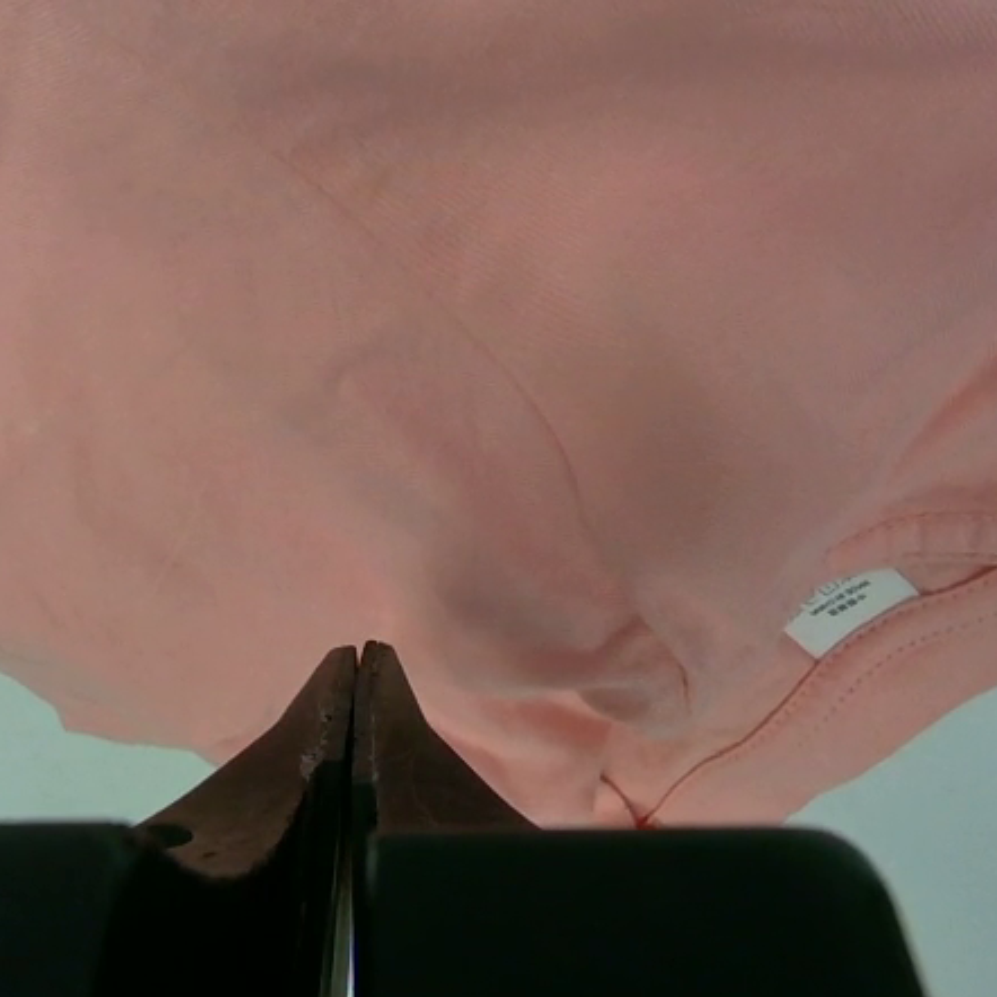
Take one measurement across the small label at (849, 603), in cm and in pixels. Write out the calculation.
Physical span ≈ 2.3 cm
Edge pixels: (793, 639), (898, 573)
Apparent span = √((898 − 793)² + (639 − 573)²) = 124 px
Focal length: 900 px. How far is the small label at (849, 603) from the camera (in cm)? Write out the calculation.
Distance = focal length × physical span ÷ apparent span = 900 × 2.3 ÷ 124 = 16.7 cm
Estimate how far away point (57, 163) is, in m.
0.144
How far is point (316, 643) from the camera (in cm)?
20.0
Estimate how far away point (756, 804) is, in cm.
20.6
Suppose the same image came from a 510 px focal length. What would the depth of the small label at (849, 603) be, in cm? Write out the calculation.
Distance = focal length × physical span ÷ apparent span = 510 × 2.3 ÷ 124 = 9.5 cm
